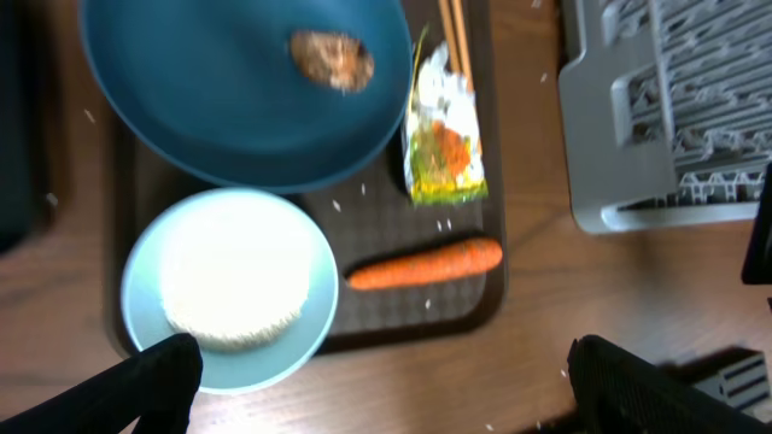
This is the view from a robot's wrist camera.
fingertip distance (the brown serving tray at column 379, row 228) (mm)	223
tool tip to the dark blue plate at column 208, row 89 along axis (mm)	212
the bowl at column 239, row 371 from fingertips, gripper axes (mm; use signs: + is left and down and forward)	[93, 121, 106]
side offset from the fingertips to the orange carrot at column 462, row 259 (mm; use signs: + is left)	-59
the dark blue plate above/below tool axis (wrist cam) (mm; positive means down)	-33
the dark blue plate lateral offset from jaws (mm; positive means left)	126
